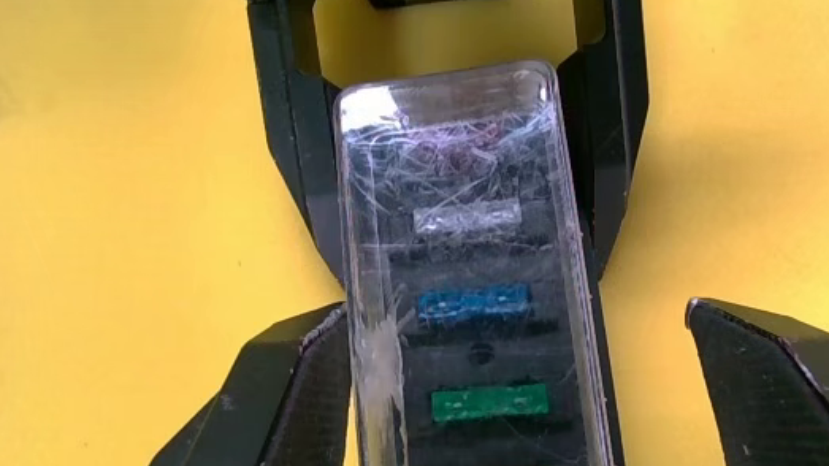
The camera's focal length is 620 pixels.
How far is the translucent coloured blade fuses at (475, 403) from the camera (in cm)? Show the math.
Actual span ≈ 2.0 cm
Edges: (432, 407), (547, 397)
Span in pixels = √((547 - 432)² + (407 - 397)²) = 115 px
Depth = focal length · actual span / span in pixels = 620 · 2.0 / 115 = 10.8 cm
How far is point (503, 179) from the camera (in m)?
0.112
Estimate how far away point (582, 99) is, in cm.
13.2
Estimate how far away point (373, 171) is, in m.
0.114
